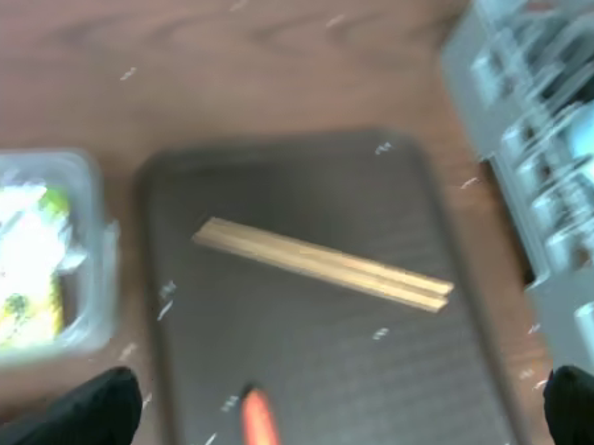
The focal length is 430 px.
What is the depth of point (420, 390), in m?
0.383
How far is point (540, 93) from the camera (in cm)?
53.2
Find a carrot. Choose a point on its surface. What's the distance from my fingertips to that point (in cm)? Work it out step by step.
Where the fingertips would meet: at (340, 390), depth ≈ 9.5 cm
Carrot: at (260, 436), depth ≈ 33.2 cm
Ahead = object depth − fingertip depth = 33.2 − 9.5 = 23.7 cm
Right of the fingertips ≈ -6.5 cm
Down from the fingertips ≈ 12.0 cm
Distance = √(ahead² + right² + down²) = √(23.7² + (-6.5)² + 12.0²) = 27.3 cm
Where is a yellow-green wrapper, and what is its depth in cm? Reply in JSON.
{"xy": [33, 304], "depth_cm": 32.4}
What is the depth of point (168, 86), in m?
0.445
